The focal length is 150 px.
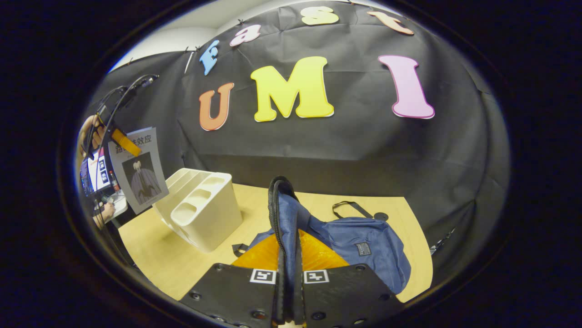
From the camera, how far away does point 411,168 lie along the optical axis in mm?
426

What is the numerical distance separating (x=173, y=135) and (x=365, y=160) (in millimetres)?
1332

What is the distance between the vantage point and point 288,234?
11.9 cm

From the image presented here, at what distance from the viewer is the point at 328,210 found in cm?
50.5

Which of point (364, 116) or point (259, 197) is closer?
point (364, 116)

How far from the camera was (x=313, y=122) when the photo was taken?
1.723ft

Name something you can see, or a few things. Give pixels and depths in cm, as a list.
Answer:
- schoolbag (354, 242): 28.2 cm
- bookshelf (199, 210): 28.4 cm
- loose black strap (364, 212): 46.9 cm

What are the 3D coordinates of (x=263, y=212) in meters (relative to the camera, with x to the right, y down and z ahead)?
(-0.105, 0.187, 0.510)

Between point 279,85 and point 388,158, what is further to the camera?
point 279,85

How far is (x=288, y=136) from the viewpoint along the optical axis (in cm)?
58.4

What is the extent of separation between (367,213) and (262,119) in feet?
2.04

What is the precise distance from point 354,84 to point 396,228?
58.5 cm

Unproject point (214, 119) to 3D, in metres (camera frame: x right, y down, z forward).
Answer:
(-0.445, -0.320, 0.715)

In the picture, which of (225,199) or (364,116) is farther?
(364,116)

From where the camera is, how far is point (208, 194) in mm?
369

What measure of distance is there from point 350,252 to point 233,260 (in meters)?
0.29

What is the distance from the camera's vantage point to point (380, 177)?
1.649ft

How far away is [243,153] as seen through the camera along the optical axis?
698mm
